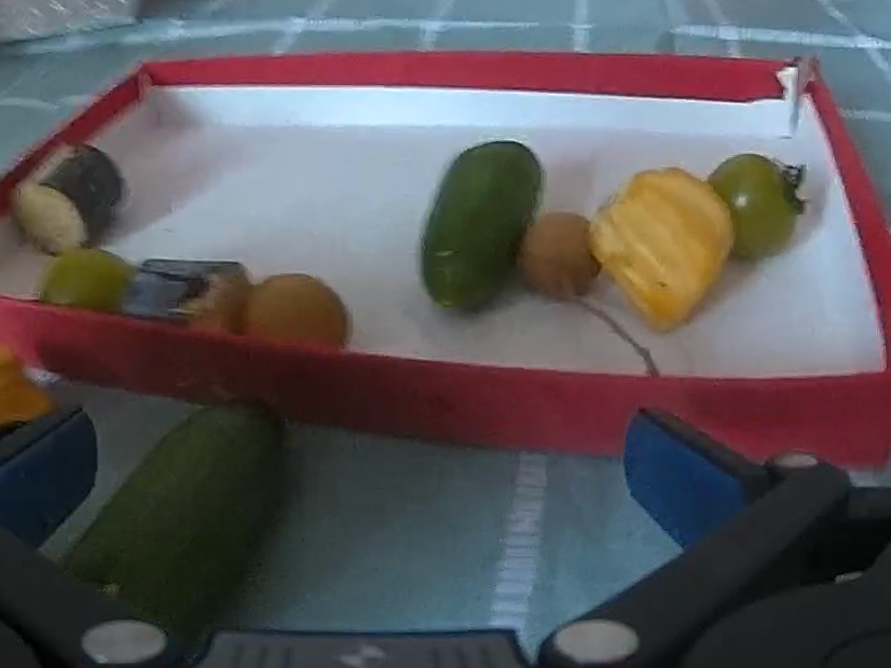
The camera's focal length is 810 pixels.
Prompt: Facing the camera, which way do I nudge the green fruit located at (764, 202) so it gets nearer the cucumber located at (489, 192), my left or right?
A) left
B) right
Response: B)

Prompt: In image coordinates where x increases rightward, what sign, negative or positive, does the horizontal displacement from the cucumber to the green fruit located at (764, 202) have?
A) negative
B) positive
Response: B)

